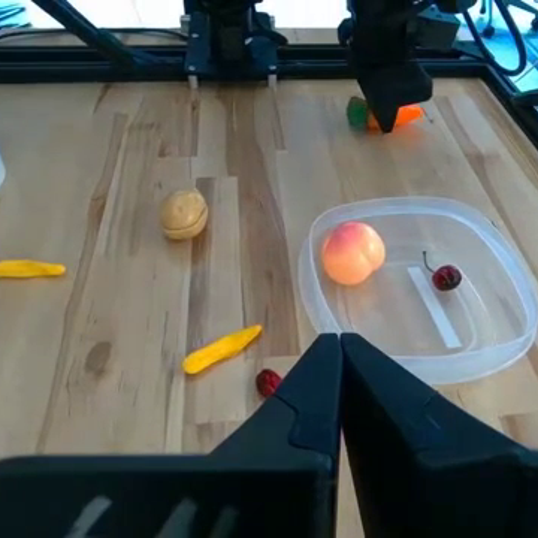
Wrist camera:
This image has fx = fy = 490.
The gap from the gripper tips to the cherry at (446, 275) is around 32.2cm.
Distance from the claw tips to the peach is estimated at 30.0cm.
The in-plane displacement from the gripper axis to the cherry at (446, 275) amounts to 11.5cm to the right and 9.1cm down.
